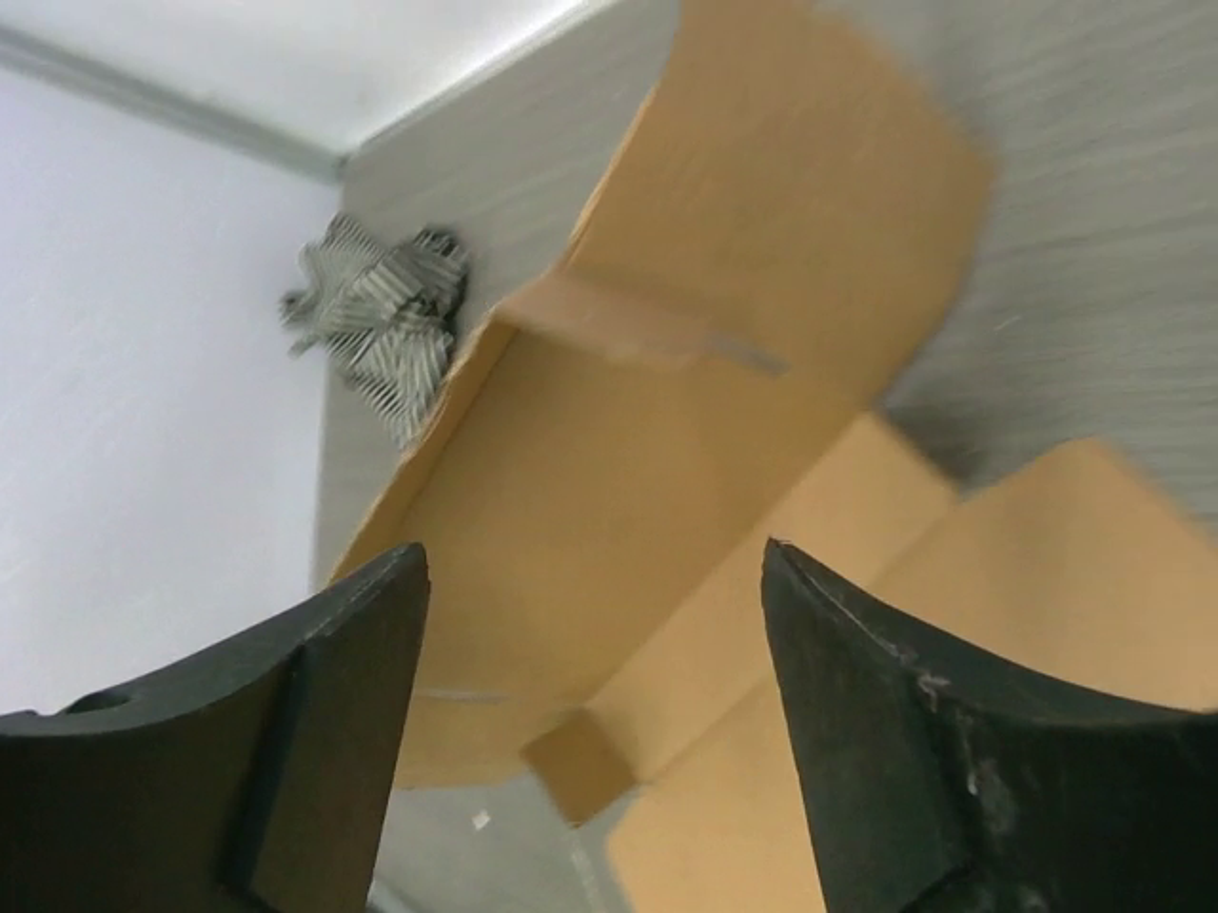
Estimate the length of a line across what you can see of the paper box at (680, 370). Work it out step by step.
Real size ~ 40.9 cm
Opposite edges: (419, 785), (882, 51)
Size in the image = sqrt((882 - 419)**2 + (785 - 51)**2) = 868 px
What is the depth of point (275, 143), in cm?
79.9
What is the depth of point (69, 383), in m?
0.69
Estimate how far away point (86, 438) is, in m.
0.70
